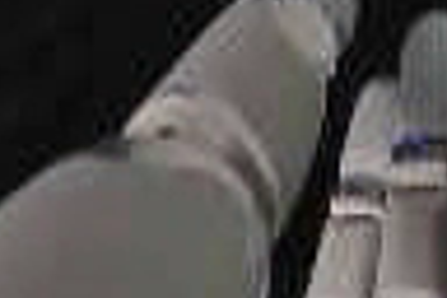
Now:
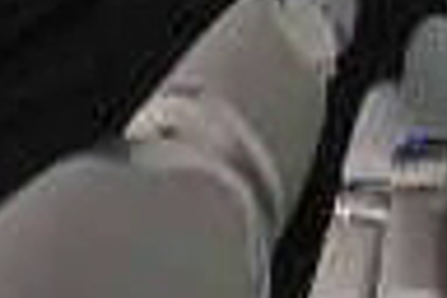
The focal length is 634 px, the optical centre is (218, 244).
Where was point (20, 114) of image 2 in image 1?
[2, 62]
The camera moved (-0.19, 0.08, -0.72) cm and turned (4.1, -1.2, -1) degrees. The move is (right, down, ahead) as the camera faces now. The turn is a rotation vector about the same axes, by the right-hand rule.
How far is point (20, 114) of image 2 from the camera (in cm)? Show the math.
Match in image 1: (2, 62)
Lens distortion: too large to triangulate
Estimated depth ≈ 121.4 cm
